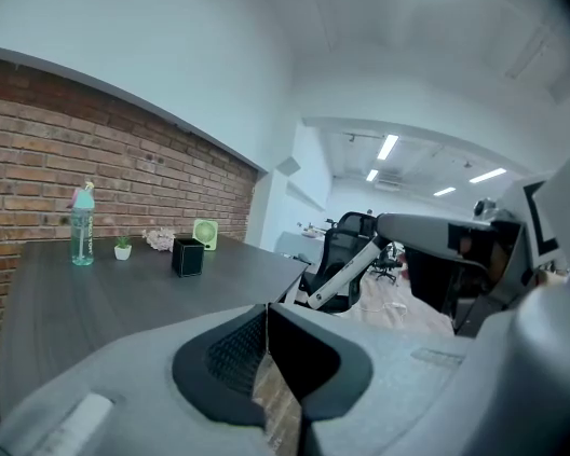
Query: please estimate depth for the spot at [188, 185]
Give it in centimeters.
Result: About 96 centimeters.
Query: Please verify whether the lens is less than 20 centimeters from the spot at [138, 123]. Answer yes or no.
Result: No.
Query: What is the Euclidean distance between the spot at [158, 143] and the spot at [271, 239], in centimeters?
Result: About 152 centimeters.
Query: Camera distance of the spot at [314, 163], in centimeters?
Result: About 333 centimeters.
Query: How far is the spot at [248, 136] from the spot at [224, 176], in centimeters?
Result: About 39 centimeters.
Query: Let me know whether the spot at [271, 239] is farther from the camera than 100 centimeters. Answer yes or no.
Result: Yes.
